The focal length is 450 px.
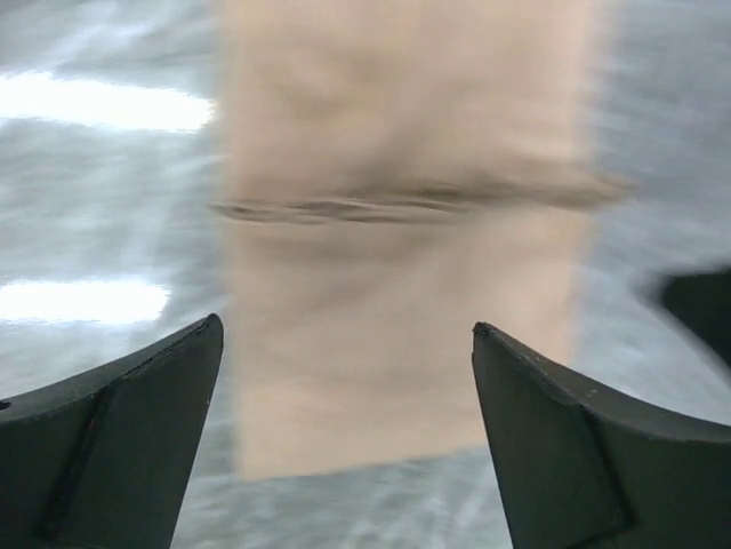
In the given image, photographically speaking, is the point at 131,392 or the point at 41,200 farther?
the point at 41,200

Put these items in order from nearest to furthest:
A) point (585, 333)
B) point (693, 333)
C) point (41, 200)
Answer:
point (693, 333) → point (41, 200) → point (585, 333)

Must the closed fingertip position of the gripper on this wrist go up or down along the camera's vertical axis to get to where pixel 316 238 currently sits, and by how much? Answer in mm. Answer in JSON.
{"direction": "up", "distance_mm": 40}

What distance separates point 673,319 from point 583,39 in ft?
0.596

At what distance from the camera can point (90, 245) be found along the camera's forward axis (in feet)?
0.747

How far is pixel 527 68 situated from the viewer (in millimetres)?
264

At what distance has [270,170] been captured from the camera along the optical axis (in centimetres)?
24.1

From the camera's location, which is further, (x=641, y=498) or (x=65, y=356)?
(x=65, y=356)

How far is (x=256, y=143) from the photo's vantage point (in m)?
0.236

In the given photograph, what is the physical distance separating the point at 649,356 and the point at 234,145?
0.348 m

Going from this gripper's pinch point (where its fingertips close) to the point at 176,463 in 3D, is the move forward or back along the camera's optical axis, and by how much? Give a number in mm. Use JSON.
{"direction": "back", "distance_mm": 35}

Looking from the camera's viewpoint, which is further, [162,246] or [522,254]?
[522,254]

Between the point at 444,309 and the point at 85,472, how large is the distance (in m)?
0.239

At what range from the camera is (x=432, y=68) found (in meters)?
0.249

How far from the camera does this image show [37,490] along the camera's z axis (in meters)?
0.066

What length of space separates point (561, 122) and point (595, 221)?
0.243ft

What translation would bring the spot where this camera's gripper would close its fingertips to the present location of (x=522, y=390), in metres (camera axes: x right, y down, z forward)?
(0.042, 0.008, -0.047)

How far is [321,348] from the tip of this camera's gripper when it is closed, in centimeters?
13.2

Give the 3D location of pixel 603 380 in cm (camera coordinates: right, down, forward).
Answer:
(18.9, 8.1, 35.0)

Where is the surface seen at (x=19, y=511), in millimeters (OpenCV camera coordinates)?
(-51, 34, 65)

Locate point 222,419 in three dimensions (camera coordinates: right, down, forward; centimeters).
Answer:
(-8.7, 8.7, 27.2)

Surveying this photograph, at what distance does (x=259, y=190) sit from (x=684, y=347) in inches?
14.13

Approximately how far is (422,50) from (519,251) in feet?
0.455

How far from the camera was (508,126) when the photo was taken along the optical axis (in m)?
0.271

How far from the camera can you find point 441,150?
0.264 meters

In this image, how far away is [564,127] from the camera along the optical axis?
0.924 feet

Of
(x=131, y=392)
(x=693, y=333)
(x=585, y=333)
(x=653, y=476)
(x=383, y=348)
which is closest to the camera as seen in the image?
(x=653, y=476)
